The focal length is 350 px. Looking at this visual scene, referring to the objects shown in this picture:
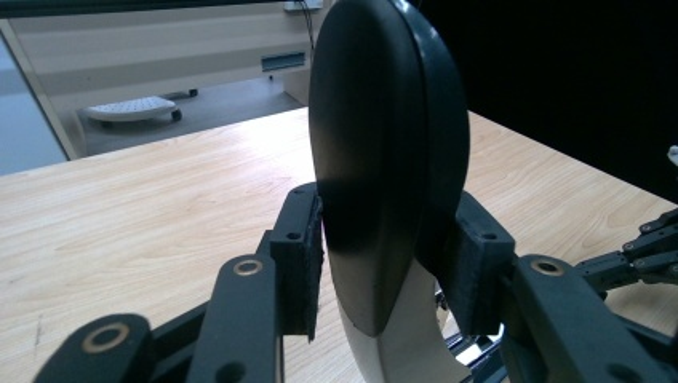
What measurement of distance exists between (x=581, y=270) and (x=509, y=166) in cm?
22.6

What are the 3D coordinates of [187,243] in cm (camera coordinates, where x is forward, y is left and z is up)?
(35.3, 15.5, -5.3)

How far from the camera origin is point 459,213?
86 millimetres

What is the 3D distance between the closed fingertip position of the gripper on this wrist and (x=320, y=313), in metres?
0.207

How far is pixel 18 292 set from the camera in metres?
0.300

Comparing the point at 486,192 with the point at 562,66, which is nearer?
the point at 486,192

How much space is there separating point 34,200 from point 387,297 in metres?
0.484

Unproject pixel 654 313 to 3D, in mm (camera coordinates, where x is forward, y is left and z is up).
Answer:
(303, -276, -108)

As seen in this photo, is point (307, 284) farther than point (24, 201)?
No

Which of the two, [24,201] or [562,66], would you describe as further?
[562,66]

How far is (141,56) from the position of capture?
1263mm

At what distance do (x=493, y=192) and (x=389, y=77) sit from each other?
0.416 m

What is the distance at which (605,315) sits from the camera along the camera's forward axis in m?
0.056

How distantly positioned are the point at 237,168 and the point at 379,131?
1.374ft

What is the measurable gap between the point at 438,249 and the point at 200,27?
58.82 inches

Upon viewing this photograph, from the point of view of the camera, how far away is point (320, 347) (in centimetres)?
27.0

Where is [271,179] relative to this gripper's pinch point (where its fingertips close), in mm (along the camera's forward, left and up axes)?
(334, 98, 23)

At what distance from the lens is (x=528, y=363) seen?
63 millimetres

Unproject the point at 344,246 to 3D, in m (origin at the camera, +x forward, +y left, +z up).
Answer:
(0.094, -0.001, -0.015)

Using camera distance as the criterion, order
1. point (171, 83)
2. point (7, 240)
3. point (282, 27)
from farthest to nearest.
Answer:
1. point (282, 27)
2. point (171, 83)
3. point (7, 240)

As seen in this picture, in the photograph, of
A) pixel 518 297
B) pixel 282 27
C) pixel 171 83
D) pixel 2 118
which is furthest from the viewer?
pixel 282 27

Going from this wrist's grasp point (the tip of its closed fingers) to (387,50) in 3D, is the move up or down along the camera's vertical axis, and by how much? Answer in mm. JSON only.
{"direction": "up", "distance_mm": 35}

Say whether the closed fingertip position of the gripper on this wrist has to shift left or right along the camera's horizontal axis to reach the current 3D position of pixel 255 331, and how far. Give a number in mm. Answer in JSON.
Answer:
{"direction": "left", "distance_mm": 23}

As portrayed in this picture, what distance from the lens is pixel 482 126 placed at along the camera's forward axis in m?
0.591

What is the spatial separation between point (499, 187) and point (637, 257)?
18.5cm

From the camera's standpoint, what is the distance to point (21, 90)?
3.555ft

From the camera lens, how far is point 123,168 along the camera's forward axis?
458 millimetres
